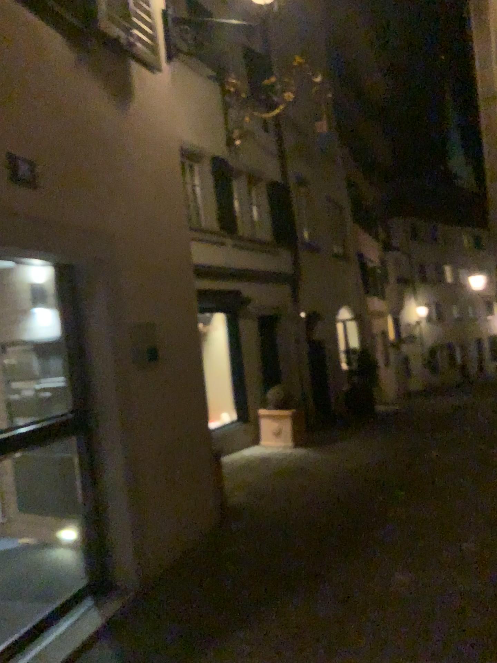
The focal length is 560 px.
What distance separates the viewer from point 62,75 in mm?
3209

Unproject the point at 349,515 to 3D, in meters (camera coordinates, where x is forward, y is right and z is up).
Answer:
(4.87, 0.89, -1.66)

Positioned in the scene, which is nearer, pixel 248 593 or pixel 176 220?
pixel 248 593

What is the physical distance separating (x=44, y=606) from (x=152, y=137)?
3.32 m

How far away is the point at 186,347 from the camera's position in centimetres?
444

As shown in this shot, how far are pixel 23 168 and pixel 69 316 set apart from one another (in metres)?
1.15

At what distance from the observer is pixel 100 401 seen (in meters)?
3.56

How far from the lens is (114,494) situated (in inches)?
139

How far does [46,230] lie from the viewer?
294cm

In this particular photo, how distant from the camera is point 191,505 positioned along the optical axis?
4258 millimetres

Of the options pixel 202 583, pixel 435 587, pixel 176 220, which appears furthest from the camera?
pixel 176 220

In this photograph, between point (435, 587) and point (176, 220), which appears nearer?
point (435, 587)

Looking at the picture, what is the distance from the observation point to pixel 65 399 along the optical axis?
3652 millimetres

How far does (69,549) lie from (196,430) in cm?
139

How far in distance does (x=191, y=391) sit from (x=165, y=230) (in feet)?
4.17

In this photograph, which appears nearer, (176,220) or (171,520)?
(171,520)

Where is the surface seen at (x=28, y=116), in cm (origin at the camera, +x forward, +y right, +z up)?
(288, -113, 107)

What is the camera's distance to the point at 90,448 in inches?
140

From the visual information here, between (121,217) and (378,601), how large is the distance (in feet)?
9.37

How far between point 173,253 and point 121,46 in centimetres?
152

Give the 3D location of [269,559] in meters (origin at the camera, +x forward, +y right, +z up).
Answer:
(3.97, 0.16, -1.67)

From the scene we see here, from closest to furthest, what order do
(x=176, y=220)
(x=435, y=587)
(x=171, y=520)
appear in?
(x=435, y=587)
(x=171, y=520)
(x=176, y=220)

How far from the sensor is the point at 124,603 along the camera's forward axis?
3.37 m
